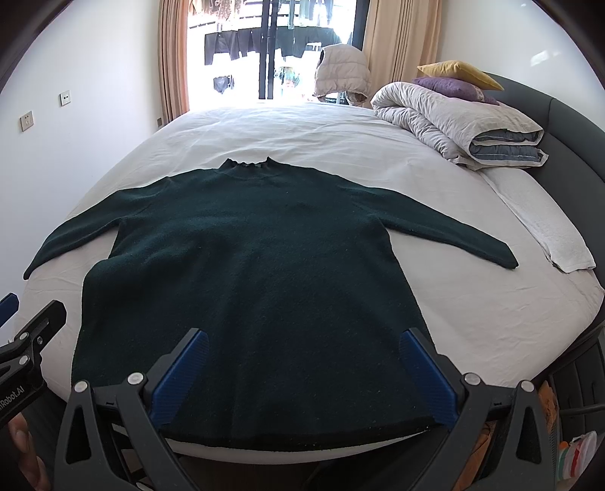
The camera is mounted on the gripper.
Depth reading at point 464,352? In mm, please.
Approx. 174mm
Find the depth of point 342,270. In mm, please.
Approx. 221mm
Point 481,230 to point 464,352, how far? In mm, please.
Approx. 284mm
